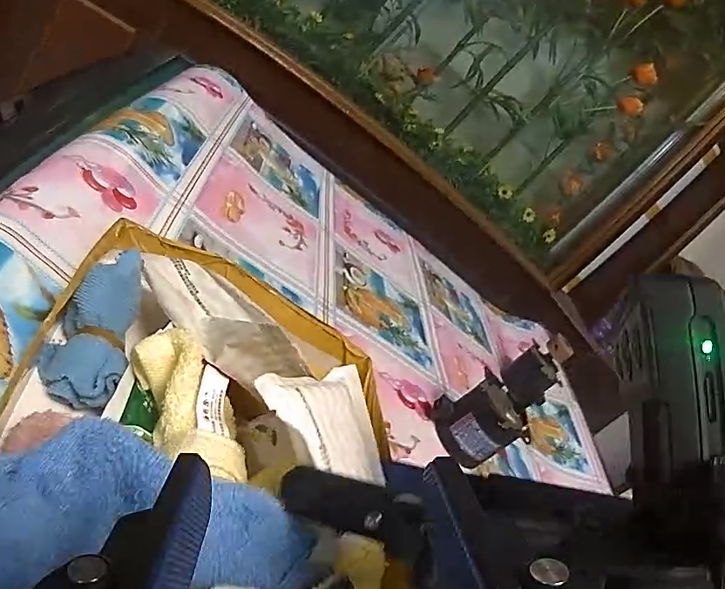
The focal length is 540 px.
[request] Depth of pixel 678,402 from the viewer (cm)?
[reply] 13.0 cm
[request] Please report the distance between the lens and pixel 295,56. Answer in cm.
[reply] 127.4 cm
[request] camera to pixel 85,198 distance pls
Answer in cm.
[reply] 30.5 cm
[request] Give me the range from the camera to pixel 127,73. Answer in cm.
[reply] 48.6 cm
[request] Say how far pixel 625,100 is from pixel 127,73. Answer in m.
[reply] 1.449 m
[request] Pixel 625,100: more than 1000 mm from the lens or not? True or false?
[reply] true
